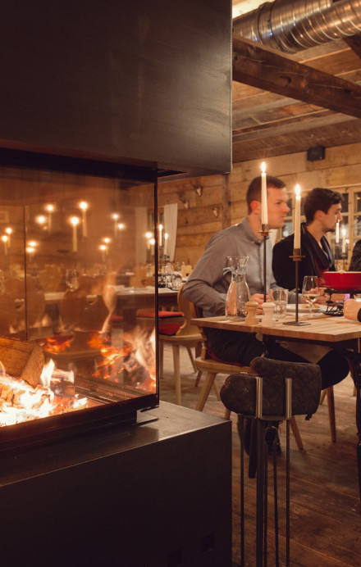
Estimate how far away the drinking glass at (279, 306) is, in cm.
220.1
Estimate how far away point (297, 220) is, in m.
1.964
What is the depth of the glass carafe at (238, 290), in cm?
219.9
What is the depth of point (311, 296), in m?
2.268
